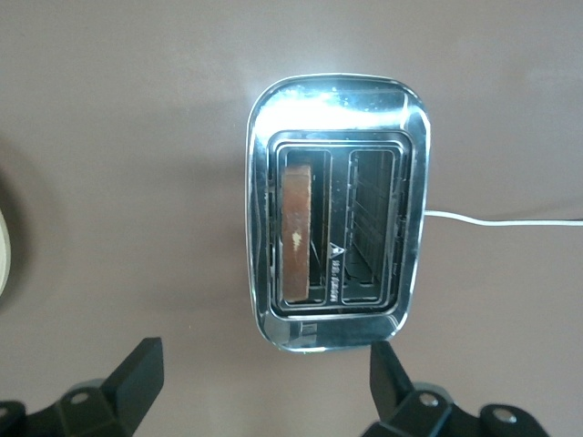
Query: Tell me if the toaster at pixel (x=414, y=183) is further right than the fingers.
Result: yes
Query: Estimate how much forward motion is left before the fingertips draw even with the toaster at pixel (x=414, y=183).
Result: approx. 0.142 m
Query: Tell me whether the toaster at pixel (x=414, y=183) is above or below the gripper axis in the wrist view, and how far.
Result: up by 0.075 m
